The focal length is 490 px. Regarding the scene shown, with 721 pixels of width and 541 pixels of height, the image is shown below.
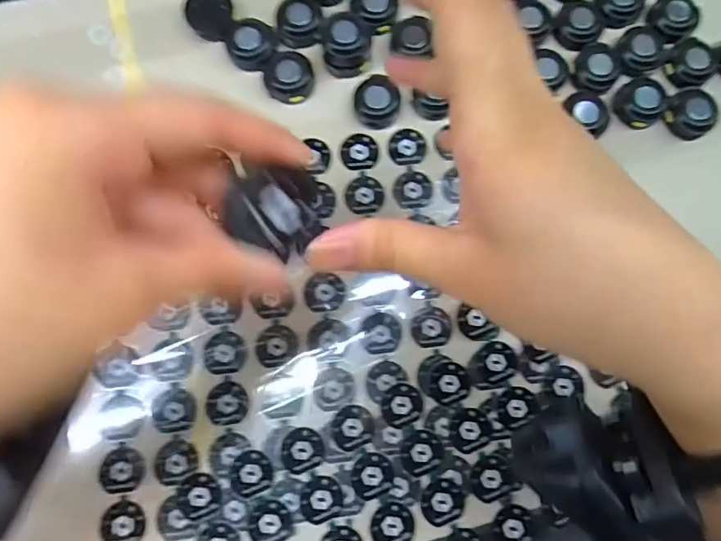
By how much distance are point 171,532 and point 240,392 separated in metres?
0.078

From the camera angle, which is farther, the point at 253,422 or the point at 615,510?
the point at 253,422

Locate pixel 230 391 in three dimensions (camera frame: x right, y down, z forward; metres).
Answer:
(-0.071, 0.067, 0.276)

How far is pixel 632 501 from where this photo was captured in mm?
142

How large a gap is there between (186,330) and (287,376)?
63 mm

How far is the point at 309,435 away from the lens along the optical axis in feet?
0.881

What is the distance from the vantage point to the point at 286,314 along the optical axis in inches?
11.11

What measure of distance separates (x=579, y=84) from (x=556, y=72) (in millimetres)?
19

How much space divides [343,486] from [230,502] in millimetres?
60

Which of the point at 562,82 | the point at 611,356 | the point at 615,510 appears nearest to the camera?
the point at 611,356

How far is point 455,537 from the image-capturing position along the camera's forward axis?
25.5 centimetres

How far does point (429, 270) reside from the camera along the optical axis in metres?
0.134

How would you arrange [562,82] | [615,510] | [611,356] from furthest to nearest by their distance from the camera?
[562,82], [615,510], [611,356]

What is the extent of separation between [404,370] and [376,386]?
0.058 feet

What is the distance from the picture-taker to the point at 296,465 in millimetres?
266

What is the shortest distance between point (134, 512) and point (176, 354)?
3.31 inches

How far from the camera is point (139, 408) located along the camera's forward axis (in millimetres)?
279

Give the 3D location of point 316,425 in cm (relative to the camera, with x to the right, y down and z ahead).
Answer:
(-2.3, 8.5, 26.9)

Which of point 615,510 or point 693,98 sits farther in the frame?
point 693,98

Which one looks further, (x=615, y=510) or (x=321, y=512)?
(x=321, y=512)

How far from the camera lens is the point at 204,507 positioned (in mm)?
266

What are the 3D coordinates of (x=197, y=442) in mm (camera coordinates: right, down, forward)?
(-87, 93, 273)

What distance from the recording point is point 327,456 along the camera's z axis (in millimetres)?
266
